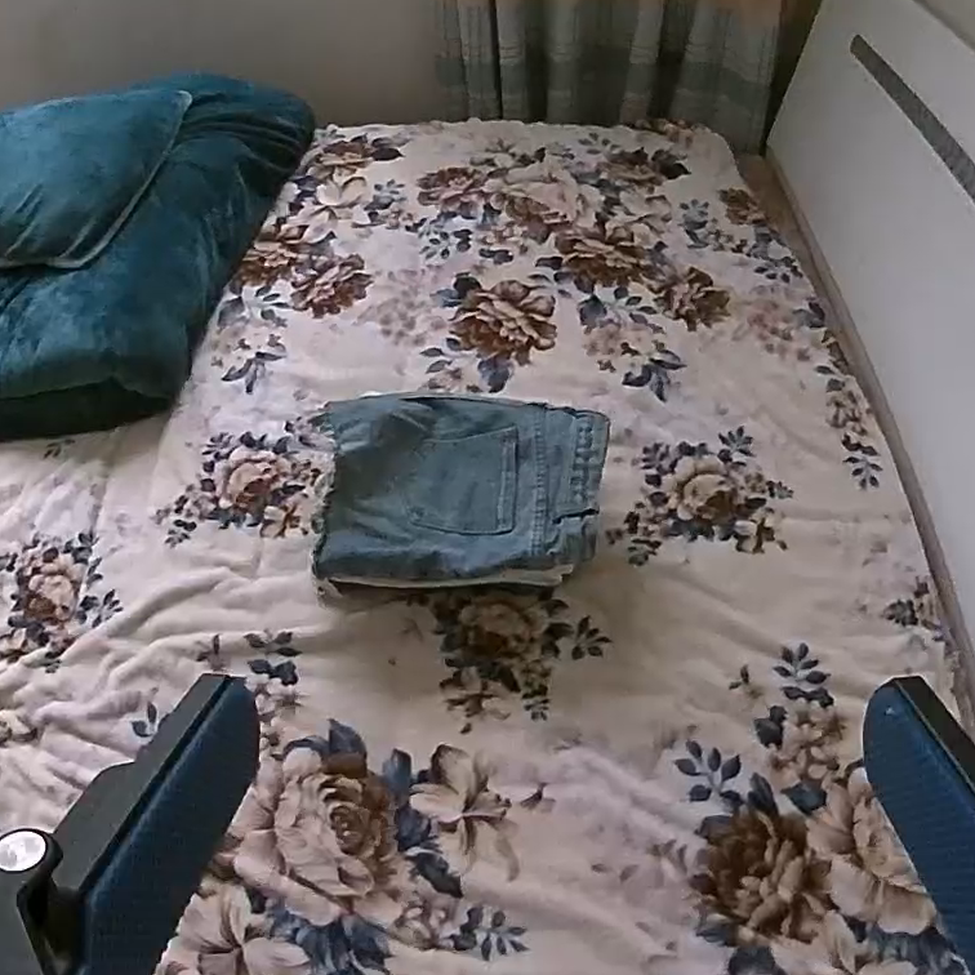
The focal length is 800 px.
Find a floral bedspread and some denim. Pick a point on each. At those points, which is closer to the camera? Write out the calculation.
Floral bedspread: at (560, 933), depth ~ 65.0 cm
Denim: at (445, 490), depth ~ 85.4 cm
Compare the depths: 65.0 < 85.4
Closer to the camera: floral bedspread
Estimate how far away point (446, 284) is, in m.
1.224
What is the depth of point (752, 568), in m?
0.922
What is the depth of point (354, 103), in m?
1.741
